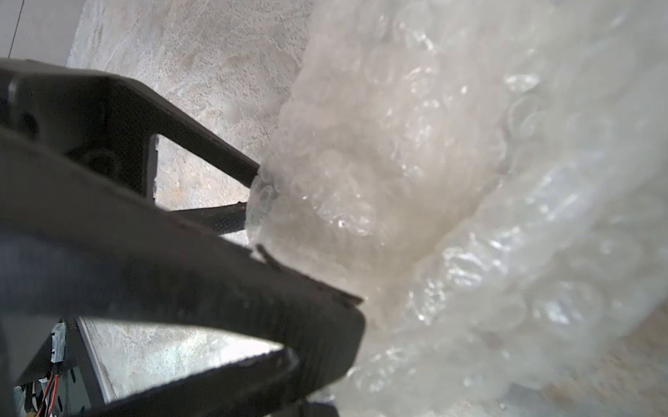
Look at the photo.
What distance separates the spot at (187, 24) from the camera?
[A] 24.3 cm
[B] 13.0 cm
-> [A] 24.3 cm
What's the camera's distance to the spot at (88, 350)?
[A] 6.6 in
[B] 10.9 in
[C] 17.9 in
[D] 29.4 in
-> [B] 10.9 in
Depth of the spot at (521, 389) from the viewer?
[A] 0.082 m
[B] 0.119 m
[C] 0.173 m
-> [B] 0.119 m
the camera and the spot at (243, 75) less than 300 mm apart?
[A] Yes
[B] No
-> [A] Yes
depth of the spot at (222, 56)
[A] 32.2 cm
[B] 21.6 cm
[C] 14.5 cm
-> [B] 21.6 cm
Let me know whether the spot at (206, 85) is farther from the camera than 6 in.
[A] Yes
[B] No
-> [A] Yes
